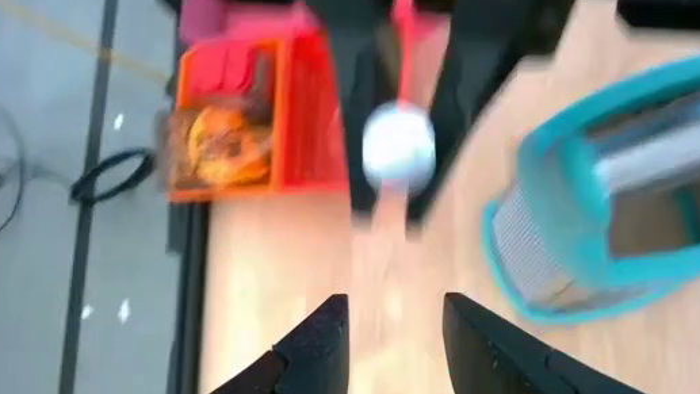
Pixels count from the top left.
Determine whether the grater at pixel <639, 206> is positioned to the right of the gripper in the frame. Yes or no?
yes
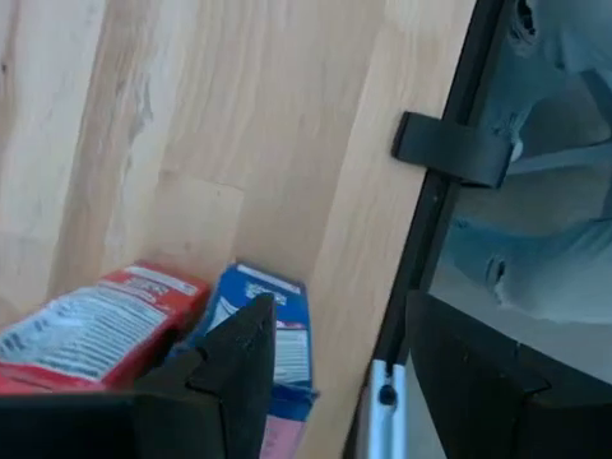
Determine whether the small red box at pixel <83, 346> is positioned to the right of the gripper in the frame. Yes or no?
no
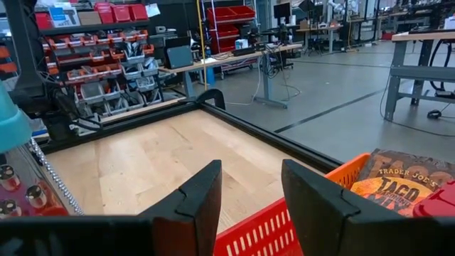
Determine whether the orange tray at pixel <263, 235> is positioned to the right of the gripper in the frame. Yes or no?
yes
